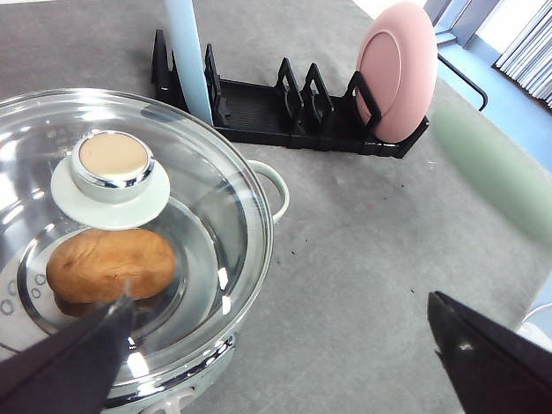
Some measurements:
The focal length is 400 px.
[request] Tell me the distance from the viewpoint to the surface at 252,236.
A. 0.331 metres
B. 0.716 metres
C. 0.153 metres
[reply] A
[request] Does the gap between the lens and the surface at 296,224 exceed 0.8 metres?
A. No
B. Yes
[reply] A
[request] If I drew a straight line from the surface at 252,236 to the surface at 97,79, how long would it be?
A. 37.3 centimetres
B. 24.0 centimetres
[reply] A
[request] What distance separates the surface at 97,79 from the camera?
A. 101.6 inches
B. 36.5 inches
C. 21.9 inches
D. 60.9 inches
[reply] C
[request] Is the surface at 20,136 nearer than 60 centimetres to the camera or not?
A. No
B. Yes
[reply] B
